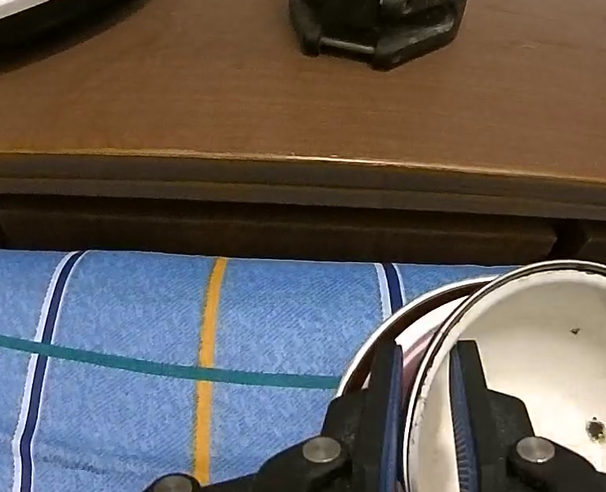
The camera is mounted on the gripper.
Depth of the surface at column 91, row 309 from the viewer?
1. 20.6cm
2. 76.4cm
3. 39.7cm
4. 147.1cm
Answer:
1. 20.6cm
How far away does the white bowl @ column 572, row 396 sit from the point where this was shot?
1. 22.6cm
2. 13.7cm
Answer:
2. 13.7cm
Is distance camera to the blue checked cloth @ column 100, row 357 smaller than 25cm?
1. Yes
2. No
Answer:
1. Yes
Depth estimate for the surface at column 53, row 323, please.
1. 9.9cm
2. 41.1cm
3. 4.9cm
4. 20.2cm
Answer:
4. 20.2cm
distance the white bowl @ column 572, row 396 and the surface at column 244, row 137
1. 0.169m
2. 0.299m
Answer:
1. 0.169m
